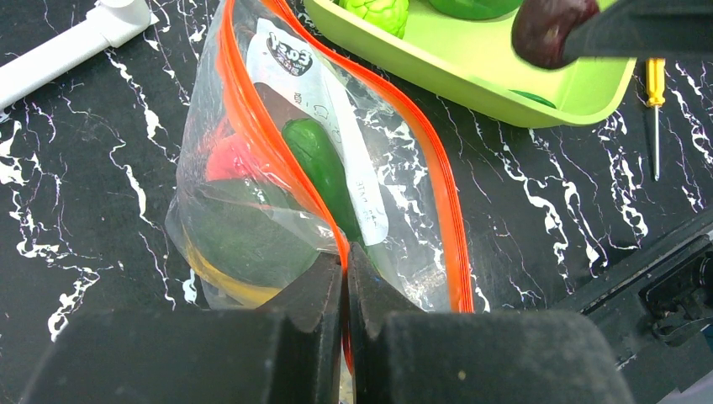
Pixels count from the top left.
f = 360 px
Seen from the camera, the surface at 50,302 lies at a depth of 30.3 centimeters.
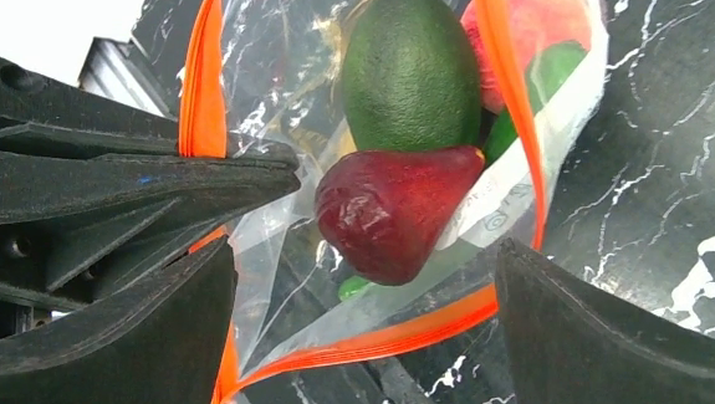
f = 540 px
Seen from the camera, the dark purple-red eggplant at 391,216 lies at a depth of 18.7 centimeters.
